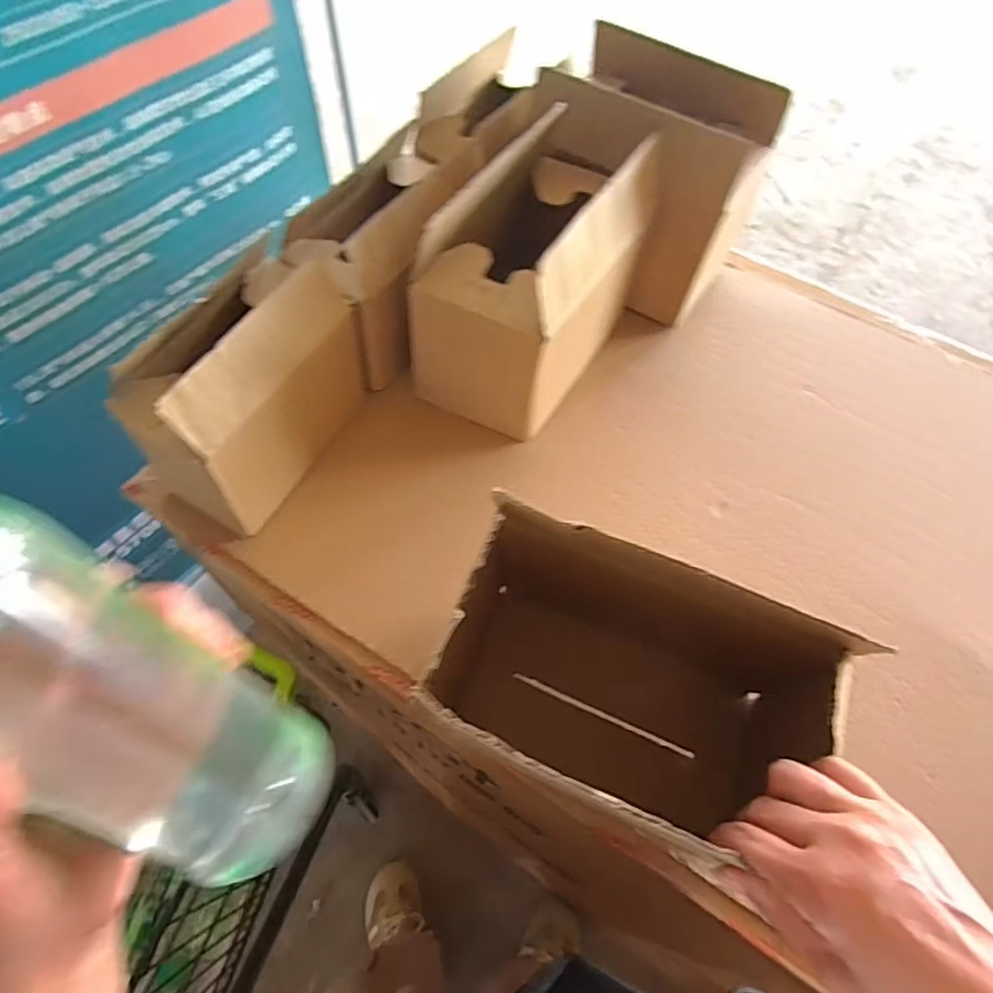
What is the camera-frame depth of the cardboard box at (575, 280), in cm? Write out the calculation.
Opposite edges: (565, 102), (454, 414)
Physical size across the view ~ 32.9 cm
Apparent size = sqrt((565 - 454)**2 + (414 - 102)**2) = 331 px
Focal length ~ 610 px
Depth = focal length * physical size / apparent size = 610 * 32.9 / 331 = 60.6 cm
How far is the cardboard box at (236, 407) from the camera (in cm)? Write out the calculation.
Opposite edges: (158, 475), (353, 304)
Physical size across the view ~ 23.4 cm
Apparent size = sqrt((353 - 158)**2 + (475 - 304)**2) = 259 px
Depth = focal length * physical size / apparent size = 610 * 23.4 / 259 = 55.1 cm
